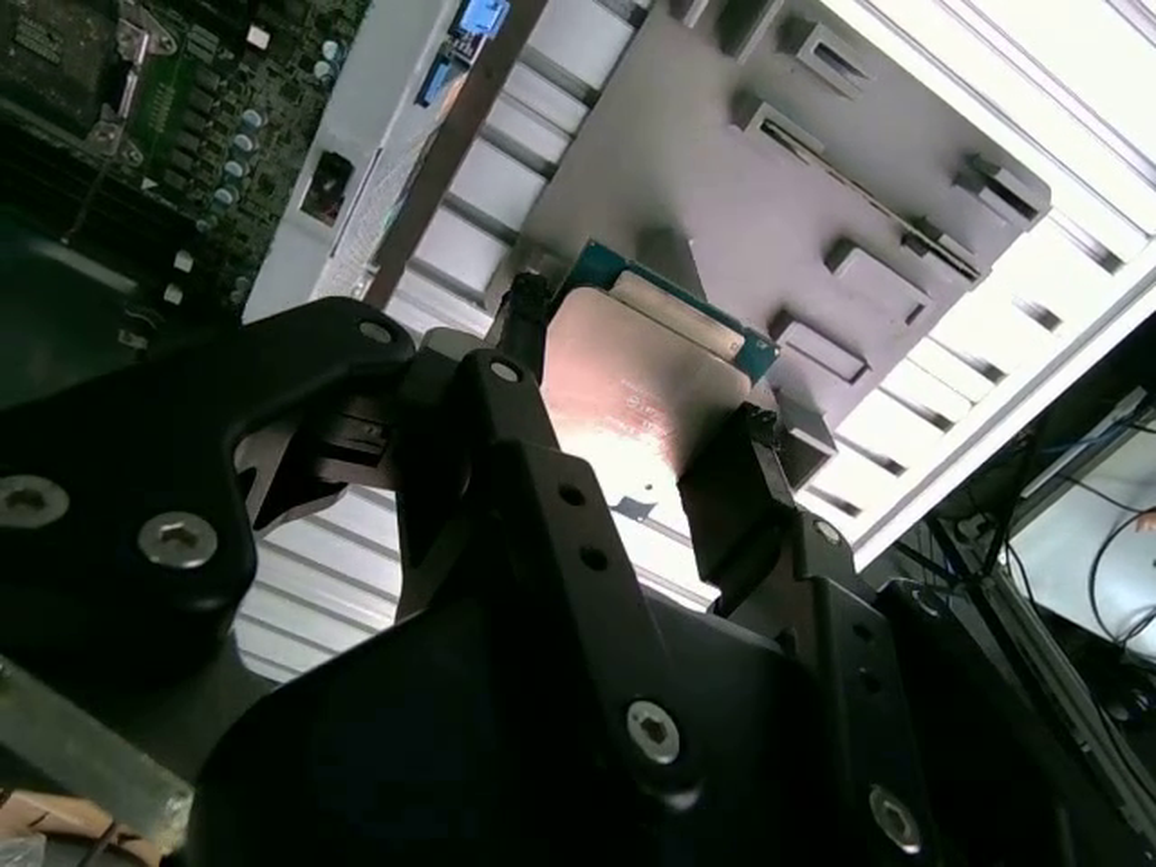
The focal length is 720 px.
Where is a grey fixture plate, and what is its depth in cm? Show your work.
Pixel: (797, 242)
Endpoints: (592, 110), (940, 317)
Size in the image = √((940 - 592)² + (317 - 110)²) = 405 px
Real size ≈ 21.5 cm
Depth = focal length · real size / size in the image = 720 · 21.5 / 405 = 38.2 cm
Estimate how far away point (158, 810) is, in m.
0.057
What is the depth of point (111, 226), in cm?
35.2
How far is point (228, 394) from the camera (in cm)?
8.2
